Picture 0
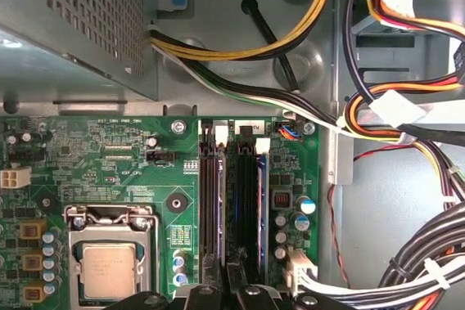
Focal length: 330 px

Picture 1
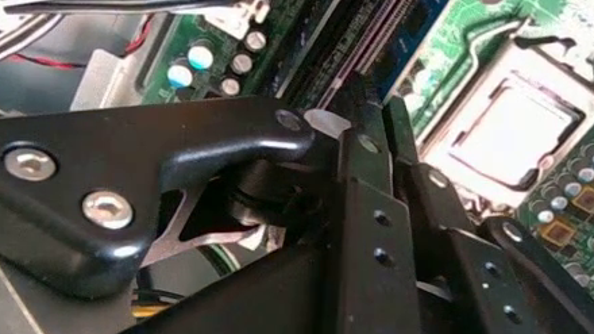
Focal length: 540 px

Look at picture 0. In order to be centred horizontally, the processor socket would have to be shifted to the right.
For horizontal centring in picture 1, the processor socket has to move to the left.
